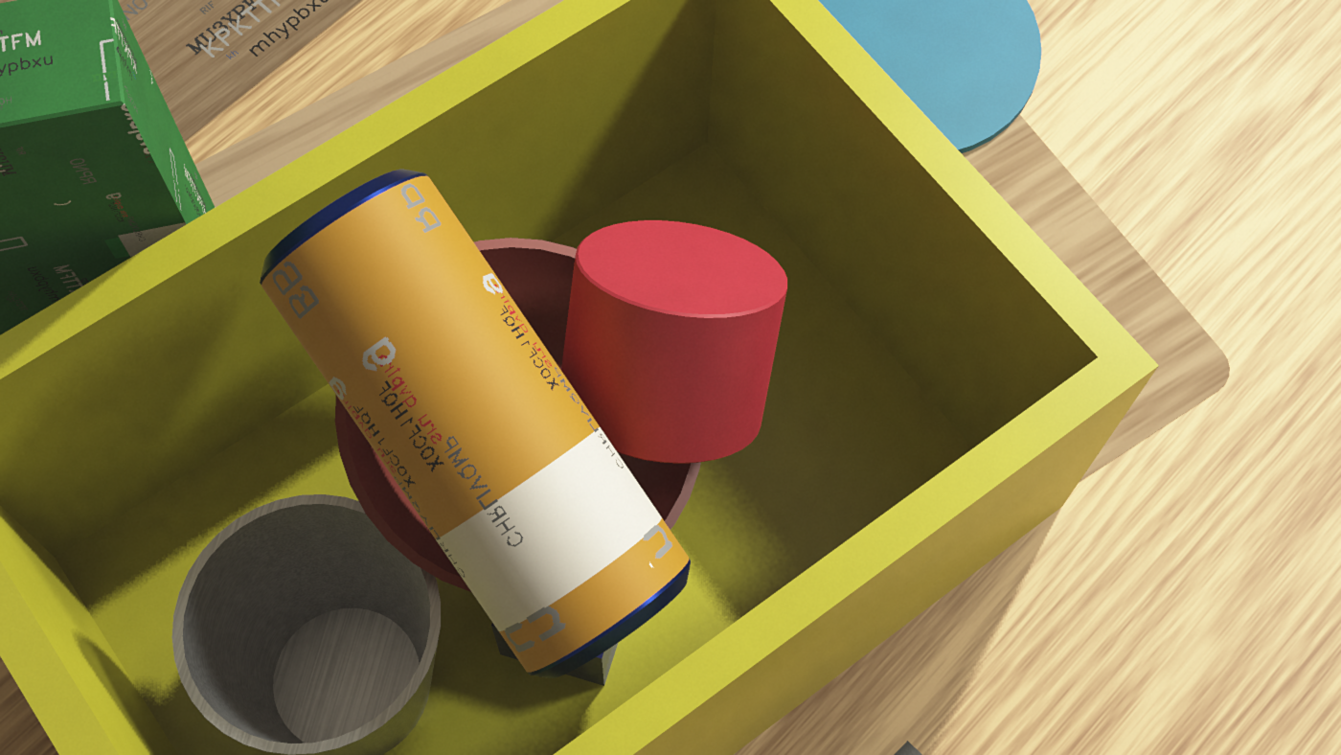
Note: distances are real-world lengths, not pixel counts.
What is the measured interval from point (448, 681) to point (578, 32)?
0.214m

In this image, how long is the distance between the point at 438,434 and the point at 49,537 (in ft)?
0.649

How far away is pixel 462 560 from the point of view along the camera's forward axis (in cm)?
44.1

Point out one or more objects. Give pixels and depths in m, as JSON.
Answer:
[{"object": "cup", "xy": [307, 630], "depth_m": 0.558}]

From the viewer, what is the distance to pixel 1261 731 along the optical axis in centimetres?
55.7

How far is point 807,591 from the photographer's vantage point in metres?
0.449

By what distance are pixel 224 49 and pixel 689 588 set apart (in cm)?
100.0

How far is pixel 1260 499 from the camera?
589 millimetres

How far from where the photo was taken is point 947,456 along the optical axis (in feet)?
1.937

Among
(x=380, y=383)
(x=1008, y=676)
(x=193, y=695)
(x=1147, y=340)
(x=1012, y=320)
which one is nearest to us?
(x=380, y=383)

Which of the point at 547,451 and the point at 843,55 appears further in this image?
the point at 843,55

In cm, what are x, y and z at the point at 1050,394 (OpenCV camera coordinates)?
(10.6, 0.5, 47.3)

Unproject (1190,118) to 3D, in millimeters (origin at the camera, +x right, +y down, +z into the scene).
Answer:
(200, -100, 652)

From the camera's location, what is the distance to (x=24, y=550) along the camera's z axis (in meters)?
0.509

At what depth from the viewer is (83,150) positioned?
451mm

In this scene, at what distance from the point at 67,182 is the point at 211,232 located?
4.3 centimetres

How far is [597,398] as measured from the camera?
46.4 cm

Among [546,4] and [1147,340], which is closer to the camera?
[1147,340]
